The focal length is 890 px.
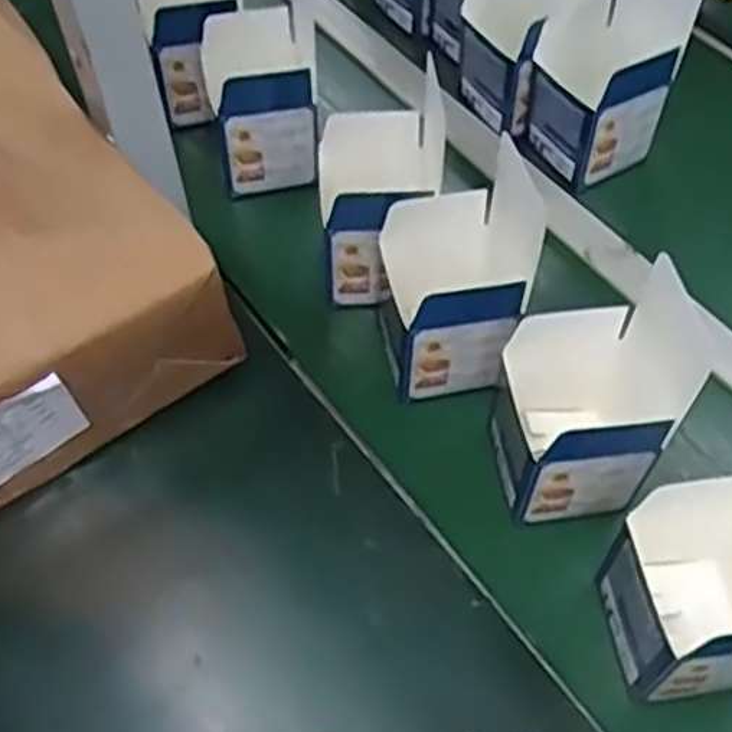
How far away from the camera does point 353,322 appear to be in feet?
2.300

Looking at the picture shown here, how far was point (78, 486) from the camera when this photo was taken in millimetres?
631

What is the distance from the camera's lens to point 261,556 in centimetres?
59.5

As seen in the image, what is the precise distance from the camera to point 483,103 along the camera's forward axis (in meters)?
0.793

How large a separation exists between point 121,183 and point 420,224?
205 millimetres

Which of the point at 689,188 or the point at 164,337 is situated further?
the point at 689,188

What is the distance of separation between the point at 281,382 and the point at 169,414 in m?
0.084

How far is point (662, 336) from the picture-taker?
1.875 feet

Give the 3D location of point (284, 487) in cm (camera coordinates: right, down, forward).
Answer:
(-5.6, 8.4, 61.7)

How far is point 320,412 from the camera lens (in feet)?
2.093

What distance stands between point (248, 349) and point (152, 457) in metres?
0.103

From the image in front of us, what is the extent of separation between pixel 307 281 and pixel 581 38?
12.70 inches

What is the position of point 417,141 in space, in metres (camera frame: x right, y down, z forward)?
(0.038, -0.167, 0.660)

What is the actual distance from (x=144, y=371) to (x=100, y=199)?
0.412 ft

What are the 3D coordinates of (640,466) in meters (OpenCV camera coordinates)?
(0.168, 0.061, 0.544)

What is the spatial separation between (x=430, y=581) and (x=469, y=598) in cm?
2.7

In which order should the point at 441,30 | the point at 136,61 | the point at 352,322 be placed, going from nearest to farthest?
the point at 136,61 → the point at 352,322 → the point at 441,30

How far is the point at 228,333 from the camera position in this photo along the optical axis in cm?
61.7

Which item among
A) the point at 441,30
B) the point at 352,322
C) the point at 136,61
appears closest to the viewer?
the point at 136,61

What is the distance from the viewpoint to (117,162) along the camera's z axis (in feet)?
2.017

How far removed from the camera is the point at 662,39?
0.671 m

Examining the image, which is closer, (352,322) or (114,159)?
(114,159)
